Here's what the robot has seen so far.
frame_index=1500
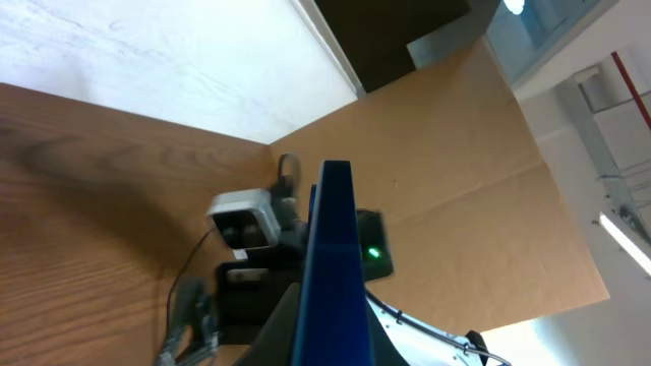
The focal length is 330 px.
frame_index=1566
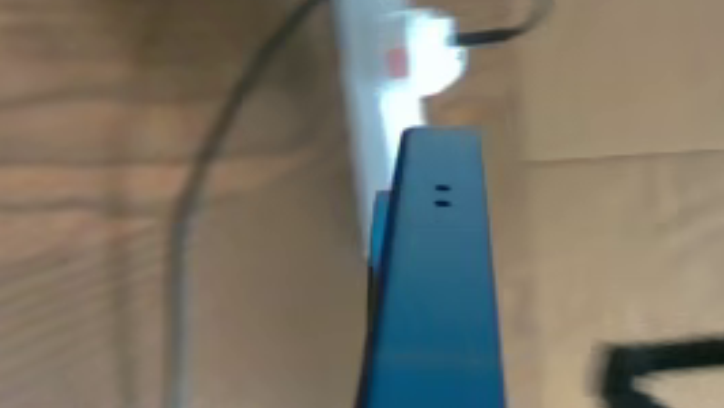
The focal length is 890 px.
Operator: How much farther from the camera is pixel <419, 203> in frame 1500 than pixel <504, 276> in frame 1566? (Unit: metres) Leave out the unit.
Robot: 0.16
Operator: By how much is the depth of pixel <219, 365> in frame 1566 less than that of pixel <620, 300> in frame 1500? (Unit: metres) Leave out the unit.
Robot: 2.48
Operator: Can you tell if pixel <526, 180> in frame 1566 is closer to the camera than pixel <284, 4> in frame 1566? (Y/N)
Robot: N
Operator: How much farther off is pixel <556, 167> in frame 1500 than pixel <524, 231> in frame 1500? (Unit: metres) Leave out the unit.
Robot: 2.13
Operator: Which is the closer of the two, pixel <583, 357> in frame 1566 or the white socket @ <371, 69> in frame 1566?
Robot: white socket @ <371, 69> in frame 1566
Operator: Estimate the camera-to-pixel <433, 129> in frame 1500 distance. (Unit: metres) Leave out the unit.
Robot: 1.00
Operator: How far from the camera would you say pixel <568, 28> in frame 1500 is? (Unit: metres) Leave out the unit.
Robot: 2.12
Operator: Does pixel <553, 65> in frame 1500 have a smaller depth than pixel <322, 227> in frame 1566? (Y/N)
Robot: N
